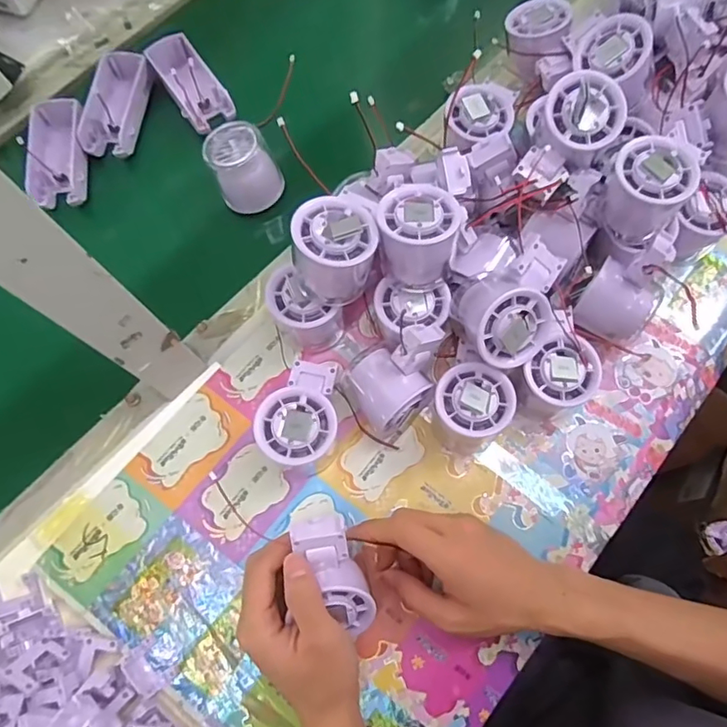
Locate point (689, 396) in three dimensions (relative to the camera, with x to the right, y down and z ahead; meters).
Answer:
(0.282, 0.030, 0.437)

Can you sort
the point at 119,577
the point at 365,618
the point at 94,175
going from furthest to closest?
1. the point at 94,175
2. the point at 119,577
3. the point at 365,618

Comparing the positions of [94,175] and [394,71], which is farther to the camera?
[394,71]

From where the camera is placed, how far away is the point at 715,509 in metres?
0.693

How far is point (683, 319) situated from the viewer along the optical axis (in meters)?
0.451

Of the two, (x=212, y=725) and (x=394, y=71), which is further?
(x=394, y=71)

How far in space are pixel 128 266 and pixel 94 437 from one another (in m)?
0.168

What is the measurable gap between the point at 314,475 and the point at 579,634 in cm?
22.5

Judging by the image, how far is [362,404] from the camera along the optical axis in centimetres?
40.7

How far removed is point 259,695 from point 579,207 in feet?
1.438

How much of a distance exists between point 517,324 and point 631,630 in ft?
0.722

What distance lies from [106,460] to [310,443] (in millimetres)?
175

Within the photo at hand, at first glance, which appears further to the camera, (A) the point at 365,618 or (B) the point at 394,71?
(B) the point at 394,71

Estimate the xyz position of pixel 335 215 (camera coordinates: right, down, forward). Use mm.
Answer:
(-18, -101, 388)

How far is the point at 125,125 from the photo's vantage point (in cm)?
55.5

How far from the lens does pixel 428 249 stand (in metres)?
0.386

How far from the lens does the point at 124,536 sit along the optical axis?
0.407 metres

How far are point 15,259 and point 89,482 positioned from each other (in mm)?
215

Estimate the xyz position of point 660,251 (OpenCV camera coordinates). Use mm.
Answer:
(219, -80, 386)

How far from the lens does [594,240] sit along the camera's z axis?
44.5 cm

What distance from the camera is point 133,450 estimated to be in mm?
431

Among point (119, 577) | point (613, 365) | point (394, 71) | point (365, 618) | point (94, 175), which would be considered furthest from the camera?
point (394, 71)

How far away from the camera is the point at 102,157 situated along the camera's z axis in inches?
22.28
